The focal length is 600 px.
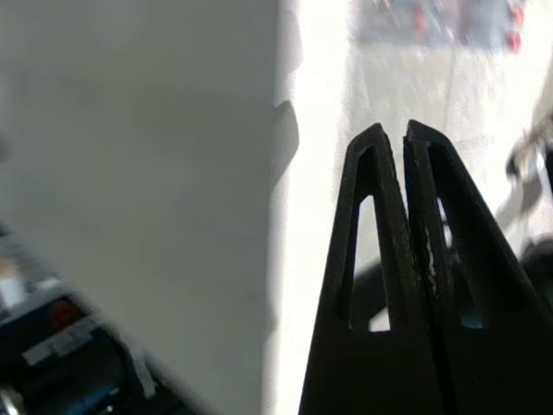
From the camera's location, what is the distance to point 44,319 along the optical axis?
730 millimetres

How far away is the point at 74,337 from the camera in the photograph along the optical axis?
2.500 feet

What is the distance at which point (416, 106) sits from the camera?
1.323 meters

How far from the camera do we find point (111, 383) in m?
0.819
